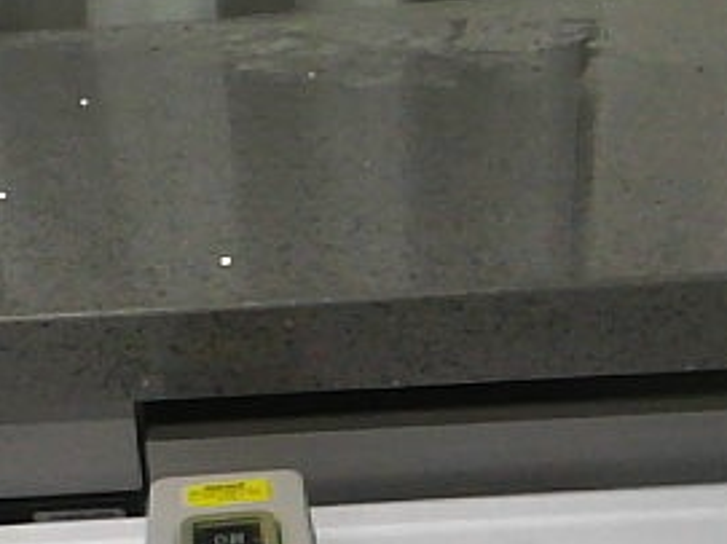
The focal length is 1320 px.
(1) Compute the depth of pixel (419, 422) in camera coordinates.
Solution: About 0.555 m.
(2) Tell me the distance between pixel (291, 237) and pixel (360, 408).
Solution: I'd say 0.083 m.
(3) distance from camera to pixel (291, 237)?
Solution: The depth is 0.579 m.
(4) which of pixel (328, 17) and pixel (489, 376) does the camera see from farther away
Solution: Farther: pixel (328, 17)
(5) What distance separates pixel (714, 266) from the camera?
Solution: About 0.529 m.
(6) If you measured straight from pixel (419, 422) to pixel (232, 194) with a ruler, what would you get?
Solution: Best guess: 0.158 m.
(7) Between pixel (360, 408) and pixel (232, 194), what's closest to the camera?
Solution: Pixel (360, 408), I think.
(8) Using depth, how far is pixel (489, 376) from pixel (328, 17)?
Solution: Best guess: 0.586 m.
